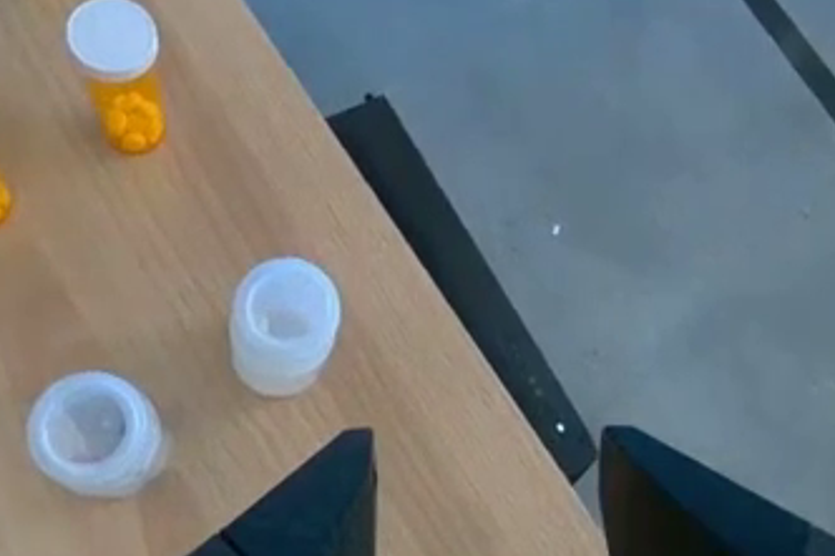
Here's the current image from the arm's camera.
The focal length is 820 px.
Operator: In a left-to-right mirrored copy of this picture, which half holds the white cap @ <96, 441>: right or left?
Robot: right
Operator: In a horizontally flipped, selfie-style version of this photo, is the white cap @ <96, 441> on the right or left?
Robot: right
